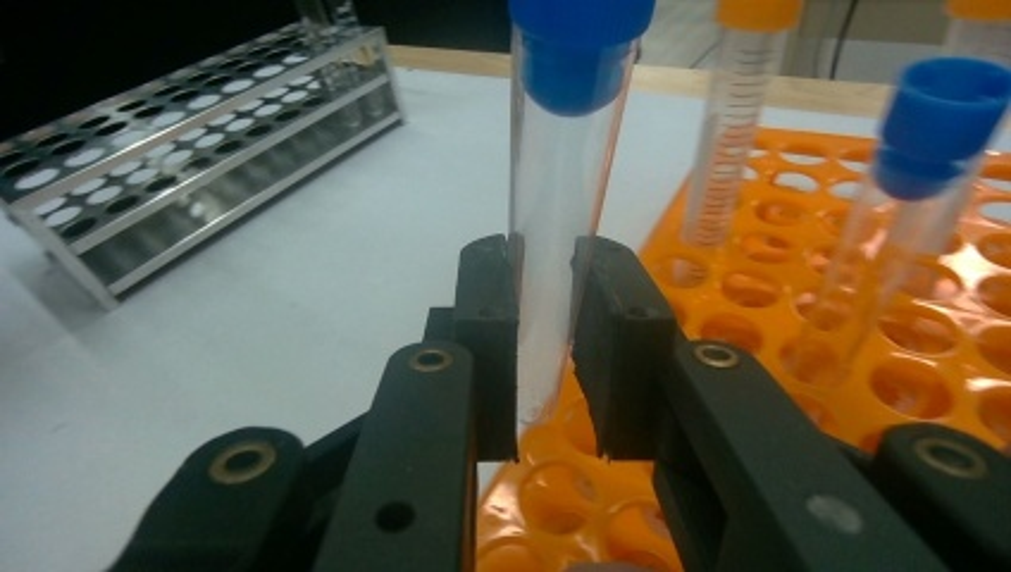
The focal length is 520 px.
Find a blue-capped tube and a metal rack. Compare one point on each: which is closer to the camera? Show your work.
Blue-capped tube: at (573, 34), depth ≈ 5.2 cm
Metal rack: at (127, 179), depth ≈ 29.6 cm
Compare the depths: 5.2 < 29.6
Answer: blue-capped tube
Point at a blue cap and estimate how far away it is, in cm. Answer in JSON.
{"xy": [952, 91], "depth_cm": 8.4}
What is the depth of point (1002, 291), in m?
0.151
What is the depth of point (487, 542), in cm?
12.0
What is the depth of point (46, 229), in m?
0.258
